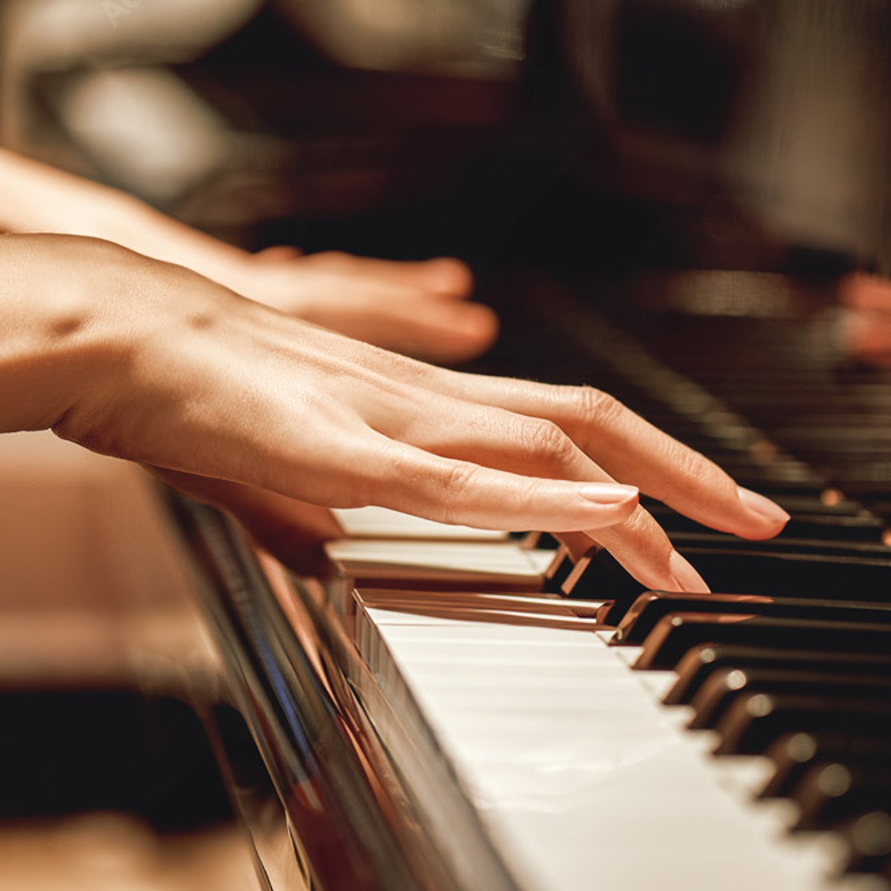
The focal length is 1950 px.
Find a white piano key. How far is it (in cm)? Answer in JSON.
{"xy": [440, 560], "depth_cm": 45.9}
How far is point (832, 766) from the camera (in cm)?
33.9
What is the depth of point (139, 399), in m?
0.43
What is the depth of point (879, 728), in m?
0.35
